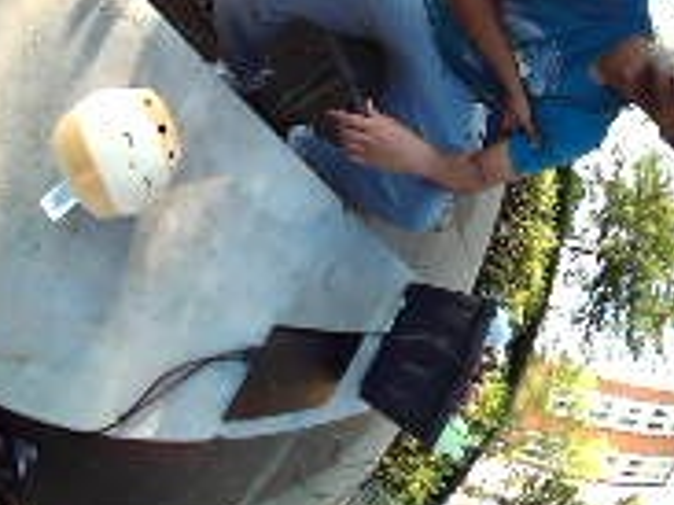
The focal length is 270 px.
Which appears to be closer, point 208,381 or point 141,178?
point 141,178

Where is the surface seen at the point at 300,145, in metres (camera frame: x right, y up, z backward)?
(-0.135, 0.378, -0.943)

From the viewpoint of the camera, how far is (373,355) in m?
0.950

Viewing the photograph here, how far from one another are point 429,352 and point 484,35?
0.819 meters

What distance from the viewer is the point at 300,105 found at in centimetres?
97.0

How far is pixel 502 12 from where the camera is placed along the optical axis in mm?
315

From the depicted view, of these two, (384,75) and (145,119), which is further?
(384,75)

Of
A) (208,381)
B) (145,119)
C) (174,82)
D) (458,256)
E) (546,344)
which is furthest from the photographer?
(546,344)

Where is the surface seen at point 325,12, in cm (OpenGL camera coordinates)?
(-1.6, 37.9, -33.4)

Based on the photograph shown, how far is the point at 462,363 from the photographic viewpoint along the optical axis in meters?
0.744

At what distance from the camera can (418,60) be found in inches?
17.93

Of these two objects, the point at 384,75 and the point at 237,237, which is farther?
the point at 384,75

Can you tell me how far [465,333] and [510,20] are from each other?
2.523 feet

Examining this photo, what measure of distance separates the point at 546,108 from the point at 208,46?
0.941m

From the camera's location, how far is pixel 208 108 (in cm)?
30.7

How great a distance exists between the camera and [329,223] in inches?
22.31

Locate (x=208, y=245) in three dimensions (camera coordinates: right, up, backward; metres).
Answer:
(-0.184, 0.004, -0.382)

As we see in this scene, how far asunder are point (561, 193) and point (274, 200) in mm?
5187

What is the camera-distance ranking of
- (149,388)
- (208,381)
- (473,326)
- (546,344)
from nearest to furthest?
(149,388) < (208,381) < (473,326) < (546,344)

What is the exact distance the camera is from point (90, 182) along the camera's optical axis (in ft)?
0.599

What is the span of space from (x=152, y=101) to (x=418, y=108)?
537 mm

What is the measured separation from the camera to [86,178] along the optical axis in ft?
0.588

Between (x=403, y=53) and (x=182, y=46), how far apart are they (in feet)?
1.388
